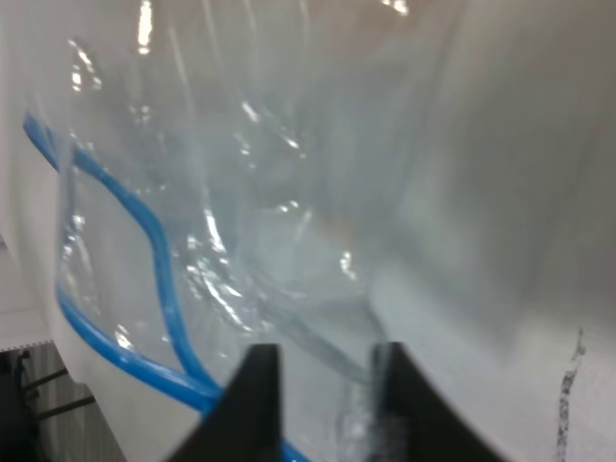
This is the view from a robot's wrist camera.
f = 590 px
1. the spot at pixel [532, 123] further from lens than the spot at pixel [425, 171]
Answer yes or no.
no
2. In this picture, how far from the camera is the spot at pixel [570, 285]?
Looks like 12.1 centimetres.
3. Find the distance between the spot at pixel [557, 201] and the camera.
Its depth is about 12.2 centimetres.
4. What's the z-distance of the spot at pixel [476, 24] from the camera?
The depth is 13.5 centimetres.
